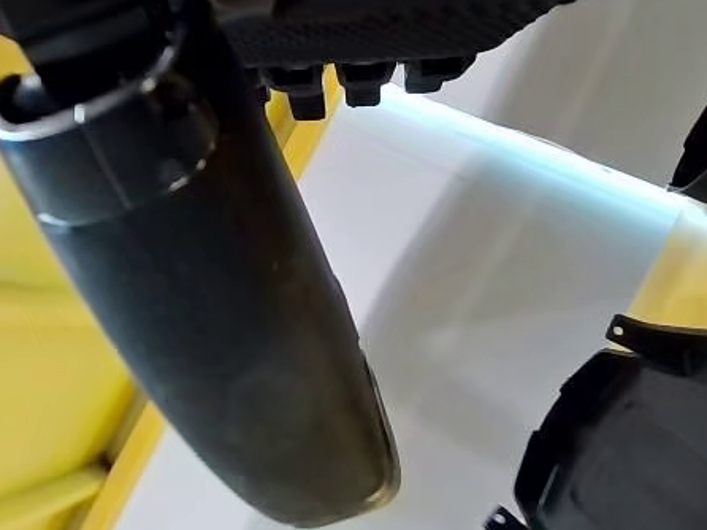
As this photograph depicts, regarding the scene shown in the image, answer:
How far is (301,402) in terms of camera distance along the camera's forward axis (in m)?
0.084

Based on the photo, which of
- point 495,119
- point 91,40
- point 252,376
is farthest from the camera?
point 495,119

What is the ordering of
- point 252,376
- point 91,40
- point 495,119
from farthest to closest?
point 495,119
point 252,376
point 91,40

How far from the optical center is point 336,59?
6.8 centimetres

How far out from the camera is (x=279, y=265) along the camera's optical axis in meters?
0.069

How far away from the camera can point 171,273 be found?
6.1 centimetres

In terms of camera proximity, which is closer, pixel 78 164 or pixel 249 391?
pixel 78 164

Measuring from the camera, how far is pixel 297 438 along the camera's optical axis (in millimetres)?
89

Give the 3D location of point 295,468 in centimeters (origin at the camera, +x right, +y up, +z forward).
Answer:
(-1.1, -3.9, 9.4)

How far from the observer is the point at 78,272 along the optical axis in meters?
0.063

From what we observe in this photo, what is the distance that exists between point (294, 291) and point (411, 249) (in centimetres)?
69.1

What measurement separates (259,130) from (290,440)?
0.056m

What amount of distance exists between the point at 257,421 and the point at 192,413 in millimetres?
11

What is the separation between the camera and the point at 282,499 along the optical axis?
100mm

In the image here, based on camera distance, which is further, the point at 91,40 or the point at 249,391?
the point at 249,391

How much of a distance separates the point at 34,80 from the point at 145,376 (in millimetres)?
46

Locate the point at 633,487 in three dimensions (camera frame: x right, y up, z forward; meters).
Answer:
(0.138, -0.110, 0.255)

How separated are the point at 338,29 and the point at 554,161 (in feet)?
2.451

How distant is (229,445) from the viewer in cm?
8.5

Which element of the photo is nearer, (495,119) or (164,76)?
(164,76)

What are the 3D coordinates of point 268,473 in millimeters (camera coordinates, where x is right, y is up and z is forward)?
(-16, -40, 93)

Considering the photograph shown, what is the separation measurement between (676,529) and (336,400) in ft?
0.666

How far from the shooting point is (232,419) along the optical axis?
0.081 metres
